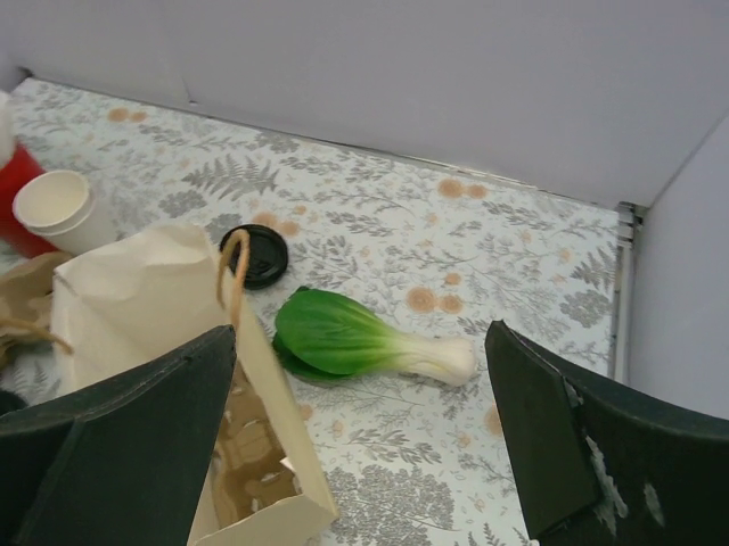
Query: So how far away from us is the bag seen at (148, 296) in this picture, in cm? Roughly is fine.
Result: 37
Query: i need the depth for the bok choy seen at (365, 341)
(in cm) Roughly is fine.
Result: 51
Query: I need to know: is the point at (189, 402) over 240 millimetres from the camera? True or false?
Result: false
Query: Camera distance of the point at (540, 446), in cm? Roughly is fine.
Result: 10
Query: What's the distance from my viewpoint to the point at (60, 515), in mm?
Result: 66
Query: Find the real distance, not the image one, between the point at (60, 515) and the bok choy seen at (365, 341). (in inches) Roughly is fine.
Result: 18
